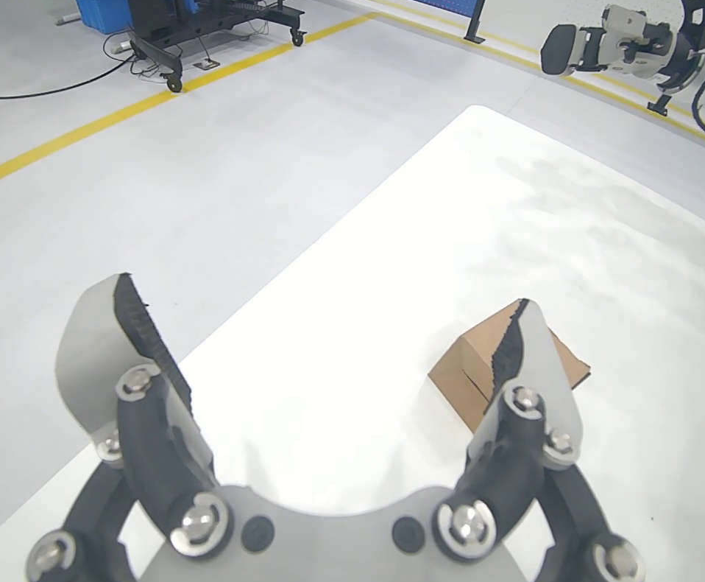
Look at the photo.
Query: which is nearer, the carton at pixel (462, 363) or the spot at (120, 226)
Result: The carton at pixel (462, 363).
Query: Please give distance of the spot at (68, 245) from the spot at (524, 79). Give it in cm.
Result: 285.1 cm.
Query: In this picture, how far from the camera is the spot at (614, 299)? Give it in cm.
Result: 45.8 cm.
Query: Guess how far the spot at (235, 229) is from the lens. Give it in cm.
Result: 124.9 cm.
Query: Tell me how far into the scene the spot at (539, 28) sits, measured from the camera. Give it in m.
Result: 2.361 m.
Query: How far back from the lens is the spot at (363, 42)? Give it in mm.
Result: 2439 mm.
